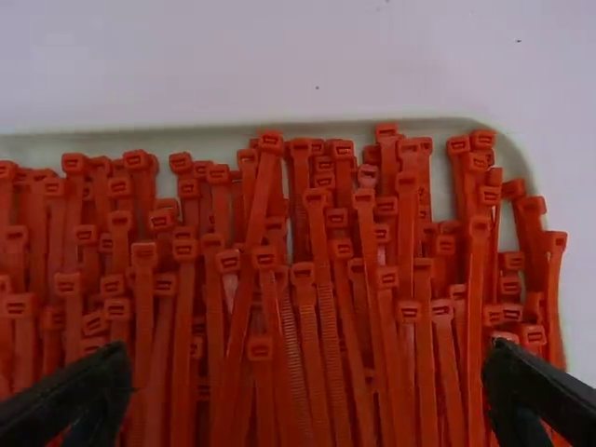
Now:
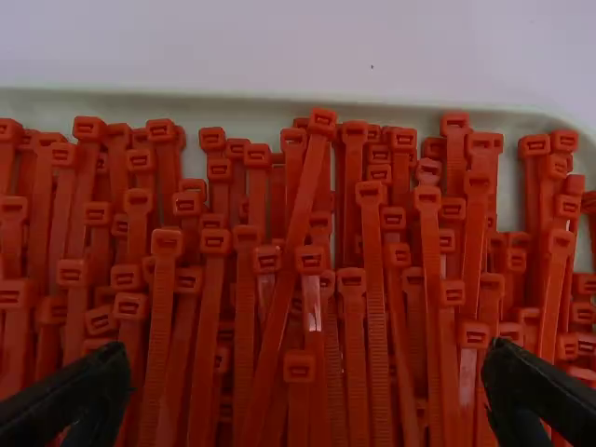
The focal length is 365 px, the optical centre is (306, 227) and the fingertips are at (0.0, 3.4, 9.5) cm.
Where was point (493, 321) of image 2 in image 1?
[425, 298]
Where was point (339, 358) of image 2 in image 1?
[296, 339]
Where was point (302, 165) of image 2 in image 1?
[255, 179]
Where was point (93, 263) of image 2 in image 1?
[85, 275]
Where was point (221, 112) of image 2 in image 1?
[187, 138]
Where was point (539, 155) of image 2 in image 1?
[462, 153]
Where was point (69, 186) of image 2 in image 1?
[61, 213]
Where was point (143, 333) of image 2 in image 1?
[130, 331]
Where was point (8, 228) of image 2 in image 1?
[12, 252]
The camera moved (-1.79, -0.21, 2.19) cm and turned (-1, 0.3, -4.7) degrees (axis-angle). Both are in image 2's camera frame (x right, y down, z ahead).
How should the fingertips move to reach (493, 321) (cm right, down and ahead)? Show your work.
Same point in image 1: (425, 298)
Lens distortion: small
With the camera's turn undone = (425, 298) rotated by (1, -0.3, 4.7) degrees = (417, 301)
Shift in x = 417 - 493 = -76 px
Pixels from centre = 417 - 306 = 111 px
Depth = (focal length * move right - pixels from centre * move ahead) / shift = (365 * (-1.79) - 111 * 2.19) / (-76) = (-653.35 - 243.09) / (-76) = -896.44 / (-76) = 11.8 cm
Right of the camera = (x - centre x) * depth / focal length = (493 - 306) * 11.8 / 365 = 6.0 cm
Down from the camera = (y - centre y) * depth / focal length = (321 - 227) * 11.8 / 365 = 3.0 cm
Offset = (right, down, depth) - fingertips = (6.0, 3.0, 11.8) - (0.0, 3.4, 9.5) = (6.0, -0.4, 2.3) cm
Between the fingers? no
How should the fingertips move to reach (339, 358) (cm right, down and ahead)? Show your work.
Same point in image 1: (296, 339)
Lens distortion: small
With the camera's turn undone = (296, 339) rotated by (1, -0.3, 4.7) degrees = (285, 331)
Shift in x = 285 - 339 = -54 px
Pixels from centre = 285 - 306 = -21 px
Depth = (focal length * move right - pixels from centre * move ahead) / shift = (365 * (-1.79) - (-21) * 2.19) / (-54) = (-653.35 - (-45.99)) / (-54) = -607.36 / (-54) = 11.2 cm
Right of the camera = (x - centre x) * depth / focal length = (339 - 306) * 11.2 / 365 = 1.0 cm
Down from the camera = (y - centre y) * depth / focal length = (358 - 227) * 11.2 / 365 = 4.0 cm
Offset = (right, down, depth) - fingertips = (1.0, 4.0, 11.2) - (0.0, 3.4, 9.5) = (1.0, 0.6, 1.7) cm
Between the fingers? maybe
